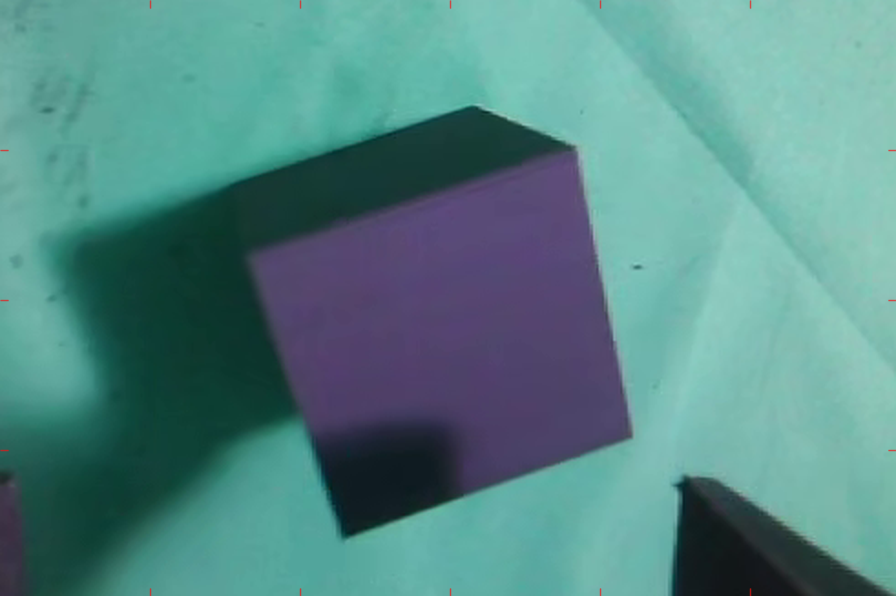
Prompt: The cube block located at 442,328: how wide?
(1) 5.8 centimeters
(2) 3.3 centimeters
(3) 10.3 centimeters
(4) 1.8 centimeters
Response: (1)

